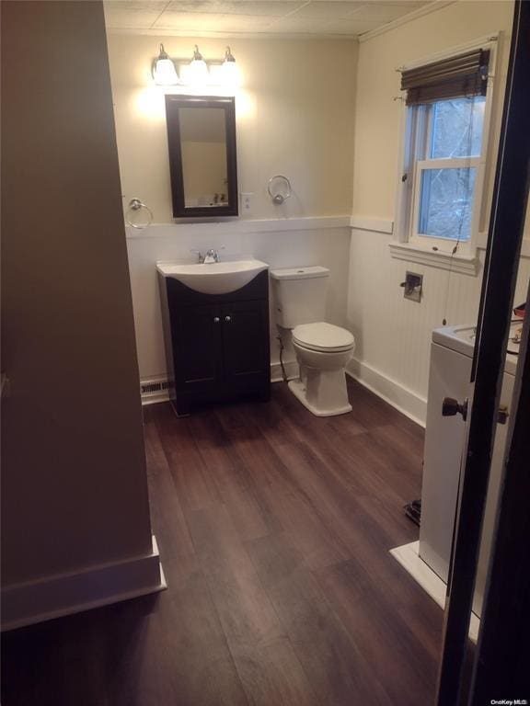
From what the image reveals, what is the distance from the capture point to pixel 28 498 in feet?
5.25

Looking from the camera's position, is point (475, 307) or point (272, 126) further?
point (272, 126)

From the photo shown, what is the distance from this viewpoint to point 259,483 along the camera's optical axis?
2.45 meters

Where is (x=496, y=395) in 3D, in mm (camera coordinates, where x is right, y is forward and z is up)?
(293, 643, -54)

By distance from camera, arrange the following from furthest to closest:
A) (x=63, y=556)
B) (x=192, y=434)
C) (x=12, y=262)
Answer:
1. (x=192, y=434)
2. (x=63, y=556)
3. (x=12, y=262)

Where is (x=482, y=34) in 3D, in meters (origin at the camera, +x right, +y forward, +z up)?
(0.96, 2.24, 1.41)

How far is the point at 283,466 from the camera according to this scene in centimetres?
259

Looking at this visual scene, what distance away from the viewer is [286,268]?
345 cm

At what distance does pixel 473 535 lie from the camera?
704mm

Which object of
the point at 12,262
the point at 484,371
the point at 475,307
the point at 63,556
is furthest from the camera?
the point at 475,307

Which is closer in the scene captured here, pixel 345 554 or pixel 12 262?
pixel 12 262

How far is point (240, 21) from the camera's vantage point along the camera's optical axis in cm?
269

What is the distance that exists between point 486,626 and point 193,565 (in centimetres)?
146

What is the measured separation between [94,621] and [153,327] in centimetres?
191

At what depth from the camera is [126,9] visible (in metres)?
2.41

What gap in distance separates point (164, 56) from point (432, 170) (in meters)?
1.61

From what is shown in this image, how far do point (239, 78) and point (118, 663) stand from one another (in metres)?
3.02

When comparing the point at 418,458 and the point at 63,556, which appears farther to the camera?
the point at 418,458

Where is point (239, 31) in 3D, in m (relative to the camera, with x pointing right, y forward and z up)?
(-0.14, 2.90, 1.84)

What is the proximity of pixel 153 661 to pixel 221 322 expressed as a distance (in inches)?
74.1

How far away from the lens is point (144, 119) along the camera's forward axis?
2.93 metres

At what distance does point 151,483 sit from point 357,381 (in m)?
1.74

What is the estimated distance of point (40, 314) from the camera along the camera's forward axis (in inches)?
57.8
